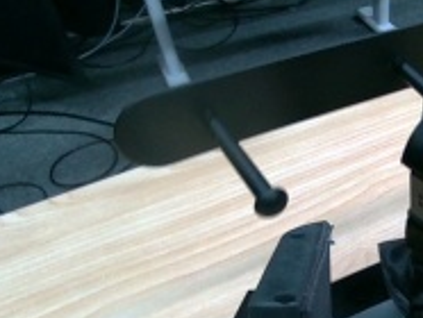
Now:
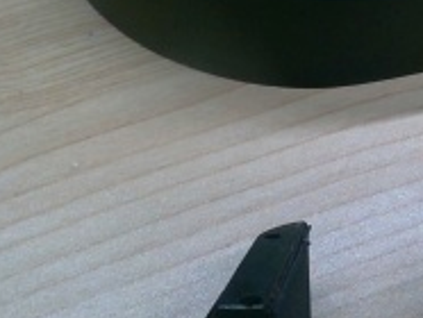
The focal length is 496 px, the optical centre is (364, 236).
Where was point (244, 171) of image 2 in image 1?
out of view
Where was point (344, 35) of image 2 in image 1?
out of view
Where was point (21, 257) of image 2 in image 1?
out of view
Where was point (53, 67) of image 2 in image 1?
out of view
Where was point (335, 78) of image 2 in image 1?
out of view
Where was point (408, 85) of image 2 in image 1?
out of view
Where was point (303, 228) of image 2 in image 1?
on the gripper
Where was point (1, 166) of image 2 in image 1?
out of view
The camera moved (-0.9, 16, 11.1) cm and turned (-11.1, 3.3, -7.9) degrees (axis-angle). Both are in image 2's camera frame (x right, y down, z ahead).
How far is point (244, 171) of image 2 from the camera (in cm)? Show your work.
Match in image 1: out of view, so can't triangulate
Depth ≈ 12.5 cm
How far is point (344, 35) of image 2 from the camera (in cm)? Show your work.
Match in image 1: out of view, so can't triangulate
Depth ≈ 12.5 cm
